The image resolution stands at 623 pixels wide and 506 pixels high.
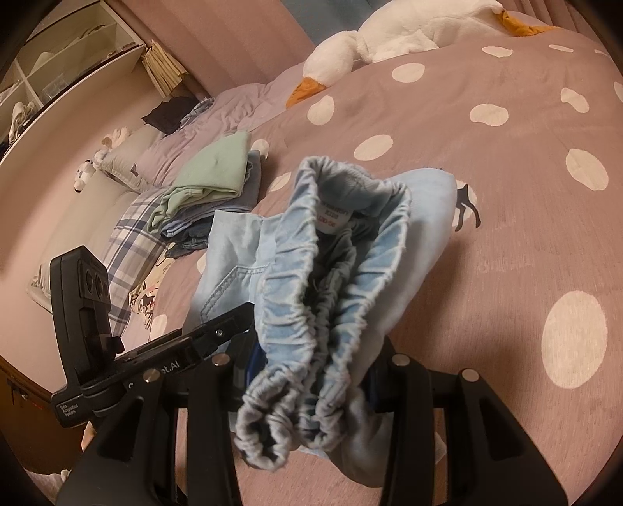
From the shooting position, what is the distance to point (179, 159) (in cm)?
74.2

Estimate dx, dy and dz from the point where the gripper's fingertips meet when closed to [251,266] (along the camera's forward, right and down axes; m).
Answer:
(0.065, -0.052, -0.026)

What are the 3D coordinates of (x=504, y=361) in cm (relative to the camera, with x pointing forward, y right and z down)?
(10.3, 12.2, 6.8)

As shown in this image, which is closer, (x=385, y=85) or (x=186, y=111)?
(x=385, y=85)

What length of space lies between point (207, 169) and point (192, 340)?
1.102 ft

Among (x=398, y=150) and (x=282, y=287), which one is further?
(x=398, y=150)

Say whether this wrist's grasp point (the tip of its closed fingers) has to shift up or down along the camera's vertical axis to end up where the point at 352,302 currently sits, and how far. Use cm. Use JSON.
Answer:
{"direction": "up", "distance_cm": 2.0}

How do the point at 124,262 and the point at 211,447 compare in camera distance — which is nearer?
the point at 211,447

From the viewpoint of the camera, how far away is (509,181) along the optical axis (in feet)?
0.55

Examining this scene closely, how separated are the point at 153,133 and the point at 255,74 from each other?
0.65 m

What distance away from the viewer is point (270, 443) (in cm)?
6.0

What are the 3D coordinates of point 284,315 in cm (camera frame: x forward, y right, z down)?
(7.3, -0.9, 1.9)

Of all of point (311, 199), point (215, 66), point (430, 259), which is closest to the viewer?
point (311, 199)

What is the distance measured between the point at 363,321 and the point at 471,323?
0.11 meters

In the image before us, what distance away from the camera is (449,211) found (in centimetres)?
10.4

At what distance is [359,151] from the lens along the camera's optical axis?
342mm

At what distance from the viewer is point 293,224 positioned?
7.7cm

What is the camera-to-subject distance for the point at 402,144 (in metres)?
0.30

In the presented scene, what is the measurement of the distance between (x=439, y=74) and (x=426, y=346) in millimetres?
407

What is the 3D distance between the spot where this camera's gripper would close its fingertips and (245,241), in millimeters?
105

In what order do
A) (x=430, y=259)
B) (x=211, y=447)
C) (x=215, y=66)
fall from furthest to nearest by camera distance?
1. (x=215, y=66)
2. (x=430, y=259)
3. (x=211, y=447)

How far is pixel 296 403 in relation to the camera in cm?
6.9

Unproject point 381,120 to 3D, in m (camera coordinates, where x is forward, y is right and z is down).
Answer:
(0.344, 0.117, -0.225)

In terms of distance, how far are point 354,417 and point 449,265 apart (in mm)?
146

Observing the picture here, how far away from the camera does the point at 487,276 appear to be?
0.14 m

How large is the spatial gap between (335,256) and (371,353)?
3.9 centimetres

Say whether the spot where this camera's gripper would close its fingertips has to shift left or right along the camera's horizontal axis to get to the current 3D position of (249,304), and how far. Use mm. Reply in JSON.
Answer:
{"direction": "left", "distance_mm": 46}
